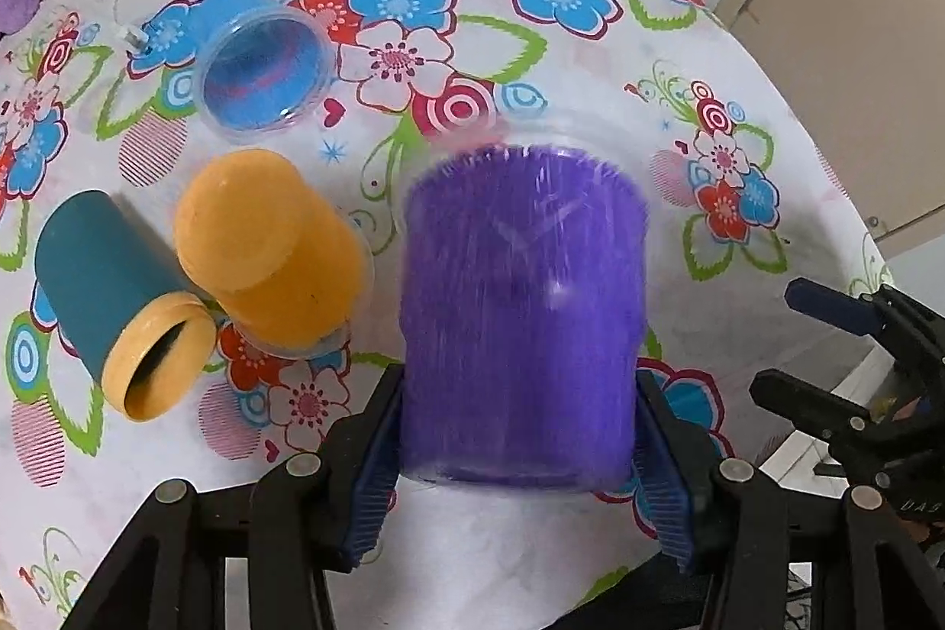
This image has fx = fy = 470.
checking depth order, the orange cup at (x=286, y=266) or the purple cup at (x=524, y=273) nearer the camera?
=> The purple cup.
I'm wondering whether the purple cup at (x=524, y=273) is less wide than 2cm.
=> No.
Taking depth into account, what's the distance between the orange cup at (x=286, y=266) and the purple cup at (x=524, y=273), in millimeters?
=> Roughly 95mm.
